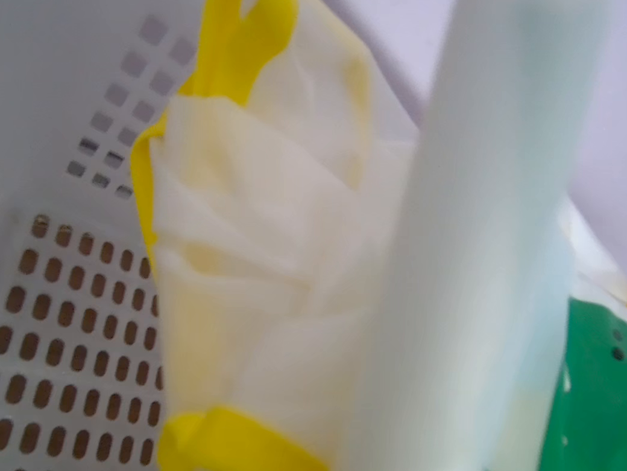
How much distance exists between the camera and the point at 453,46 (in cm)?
5.8

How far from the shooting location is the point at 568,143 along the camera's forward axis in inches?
2.28

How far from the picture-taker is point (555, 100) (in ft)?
0.18

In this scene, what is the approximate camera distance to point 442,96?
59 millimetres

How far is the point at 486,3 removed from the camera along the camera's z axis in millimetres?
58

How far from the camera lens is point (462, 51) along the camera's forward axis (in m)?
0.06
